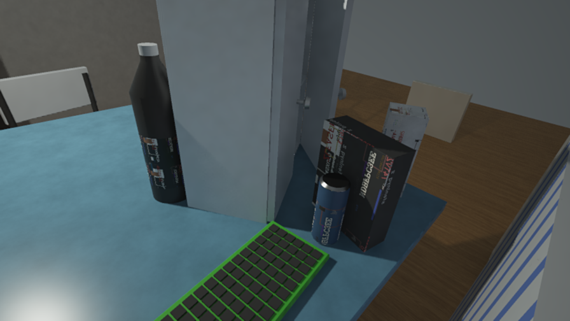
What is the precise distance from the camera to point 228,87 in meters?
0.432

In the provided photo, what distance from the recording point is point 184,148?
51.3 cm

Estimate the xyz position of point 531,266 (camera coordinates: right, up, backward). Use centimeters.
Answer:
(23.7, -10.2, -26.7)

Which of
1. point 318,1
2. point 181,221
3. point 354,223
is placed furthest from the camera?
point 318,1

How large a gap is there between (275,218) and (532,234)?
15.60 inches

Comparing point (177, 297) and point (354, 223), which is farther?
point (354, 223)

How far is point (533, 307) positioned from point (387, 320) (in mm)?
1300

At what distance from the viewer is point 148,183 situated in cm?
64.9

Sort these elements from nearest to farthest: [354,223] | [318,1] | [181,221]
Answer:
[354,223], [181,221], [318,1]

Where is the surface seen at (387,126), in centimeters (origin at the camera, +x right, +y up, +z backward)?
(21.7, 7.2, -59.1)

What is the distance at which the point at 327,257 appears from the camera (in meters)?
0.486

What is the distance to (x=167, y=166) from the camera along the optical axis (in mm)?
547

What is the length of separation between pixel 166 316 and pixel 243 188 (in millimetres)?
233

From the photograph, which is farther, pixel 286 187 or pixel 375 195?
pixel 286 187

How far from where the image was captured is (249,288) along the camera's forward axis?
41.9cm

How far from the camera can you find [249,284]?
1.400 ft

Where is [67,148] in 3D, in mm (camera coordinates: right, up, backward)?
(-592, 32, -754)

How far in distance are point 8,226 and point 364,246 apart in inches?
25.85

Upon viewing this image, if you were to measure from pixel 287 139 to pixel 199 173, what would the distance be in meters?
0.184

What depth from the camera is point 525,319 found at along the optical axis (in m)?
0.204

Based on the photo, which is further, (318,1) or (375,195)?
(318,1)

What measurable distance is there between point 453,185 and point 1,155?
2.650 m

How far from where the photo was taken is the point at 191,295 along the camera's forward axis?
403 millimetres
